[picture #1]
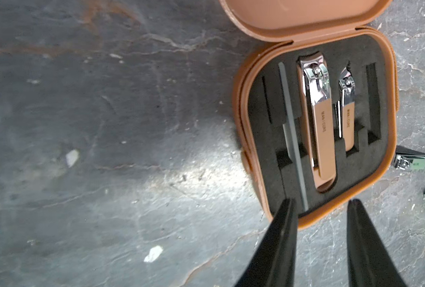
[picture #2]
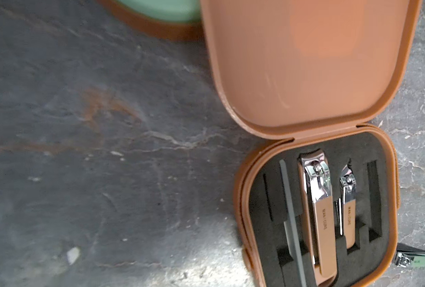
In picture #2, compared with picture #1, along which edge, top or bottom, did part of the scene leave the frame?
Bottom.
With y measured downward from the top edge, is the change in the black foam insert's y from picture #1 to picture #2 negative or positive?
Positive.
